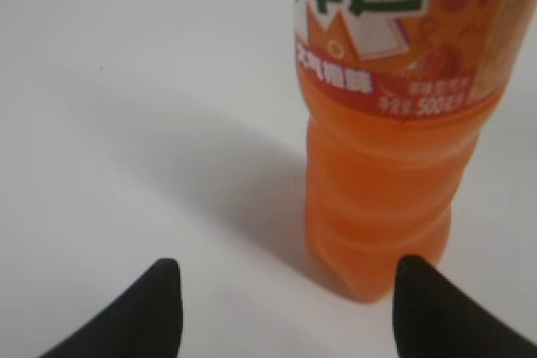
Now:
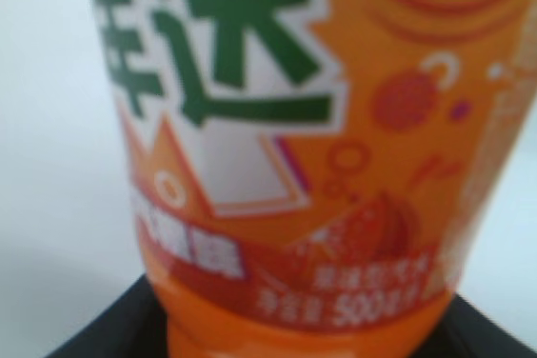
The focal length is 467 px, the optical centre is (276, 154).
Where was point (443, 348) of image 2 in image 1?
on the gripper
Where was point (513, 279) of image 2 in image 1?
out of view
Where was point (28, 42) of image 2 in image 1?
out of view
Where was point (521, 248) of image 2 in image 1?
out of view
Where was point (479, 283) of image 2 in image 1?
out of view
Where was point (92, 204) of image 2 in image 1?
hidden
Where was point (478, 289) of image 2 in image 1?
out of view
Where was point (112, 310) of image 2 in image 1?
on the gripper
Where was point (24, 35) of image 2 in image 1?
out of view
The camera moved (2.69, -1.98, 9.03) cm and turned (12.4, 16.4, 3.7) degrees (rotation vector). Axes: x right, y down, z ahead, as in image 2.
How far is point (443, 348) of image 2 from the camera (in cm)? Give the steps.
Same point in image 1: it moves with the camera, so can't triangulate
Depth ≈ 8.5 cm
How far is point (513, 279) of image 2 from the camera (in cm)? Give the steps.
Same point in image 1: out of view, so can't triangulate
Depth ≈ 19.3 cm
